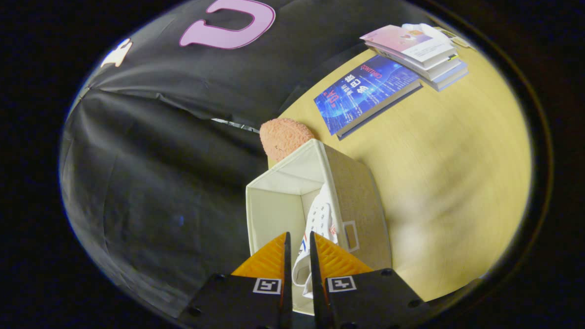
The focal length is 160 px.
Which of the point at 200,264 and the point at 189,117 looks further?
the point at 189,117

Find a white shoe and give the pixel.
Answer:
(320,222)

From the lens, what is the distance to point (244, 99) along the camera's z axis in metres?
0.631

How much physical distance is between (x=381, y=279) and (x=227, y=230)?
0.588m

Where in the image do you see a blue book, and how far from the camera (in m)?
[367,94], 0.303 m

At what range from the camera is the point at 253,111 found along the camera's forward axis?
0.698 m

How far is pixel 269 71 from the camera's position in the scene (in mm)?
538

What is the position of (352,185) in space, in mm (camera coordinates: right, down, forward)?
(80, 31, 205)

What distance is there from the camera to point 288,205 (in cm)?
35.1

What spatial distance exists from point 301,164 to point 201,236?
0.493 metres

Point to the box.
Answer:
(281,207)

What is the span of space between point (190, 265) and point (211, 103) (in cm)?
75.0

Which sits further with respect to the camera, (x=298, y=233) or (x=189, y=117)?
(x=189, y=117)

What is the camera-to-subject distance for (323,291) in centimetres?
5.6

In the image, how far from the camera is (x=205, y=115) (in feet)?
2.081

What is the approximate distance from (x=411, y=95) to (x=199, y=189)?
2.335 feet

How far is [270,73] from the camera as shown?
0.548 meters

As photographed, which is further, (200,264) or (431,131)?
(200,264)

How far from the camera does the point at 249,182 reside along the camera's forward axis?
2.200ft

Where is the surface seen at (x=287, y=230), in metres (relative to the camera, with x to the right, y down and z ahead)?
(-0.012, 0.162, 0.318)

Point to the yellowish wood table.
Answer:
(453, 177)
